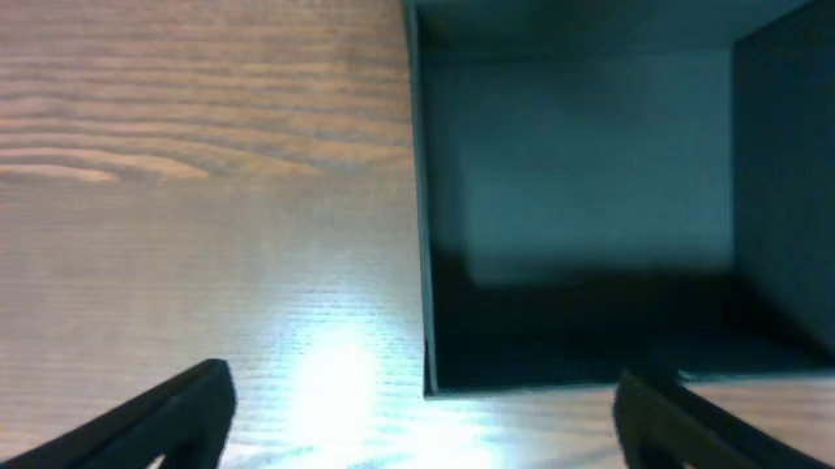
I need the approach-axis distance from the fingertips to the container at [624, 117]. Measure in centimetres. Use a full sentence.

Counting only the direction the gripper points, the container at [624, 117] is ahead of the jaw tips by 19.7 cm.

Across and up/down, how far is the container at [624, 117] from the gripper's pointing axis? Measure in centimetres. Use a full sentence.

In the end effector's frame, pointing the fingers straight at the container at [624, 117] calls for a shift of 12.6 cm right and 2.3 cm up.

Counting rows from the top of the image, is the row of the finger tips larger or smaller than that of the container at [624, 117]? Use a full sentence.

The row number is larger for the finger tips.

